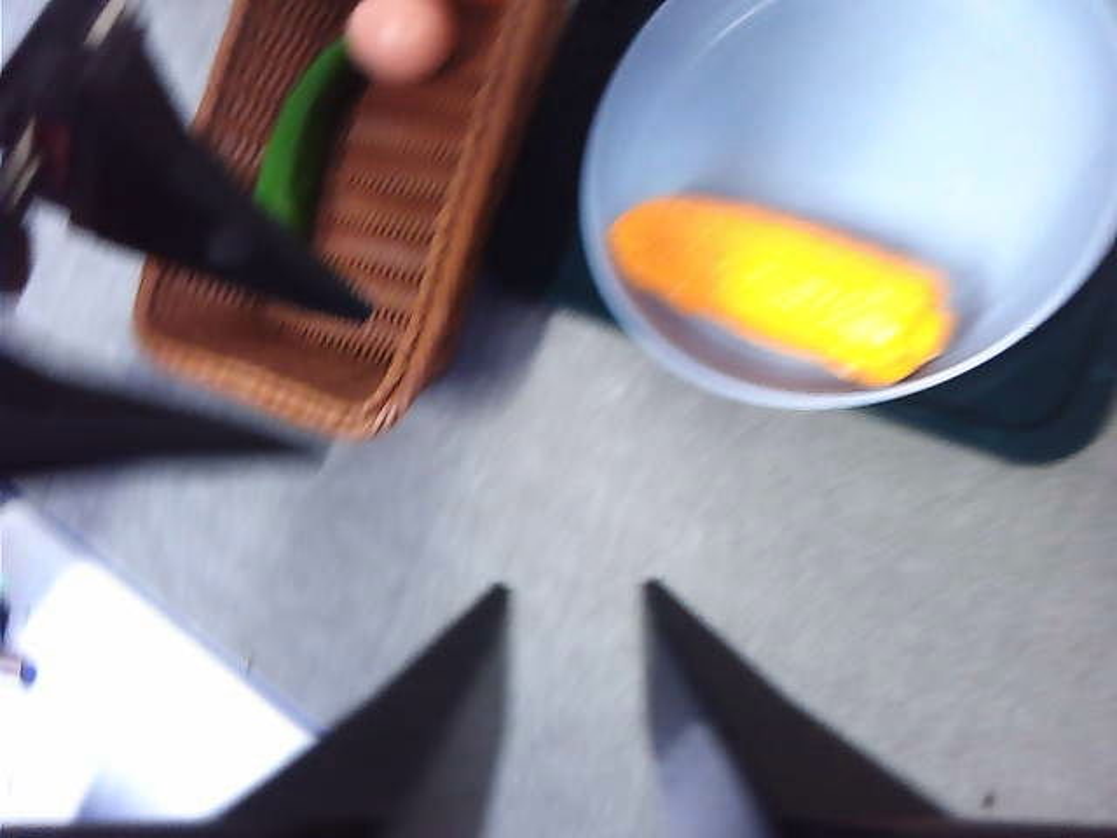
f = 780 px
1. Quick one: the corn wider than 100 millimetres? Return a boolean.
False
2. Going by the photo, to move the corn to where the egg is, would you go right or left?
Left.
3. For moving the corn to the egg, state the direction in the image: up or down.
Up.
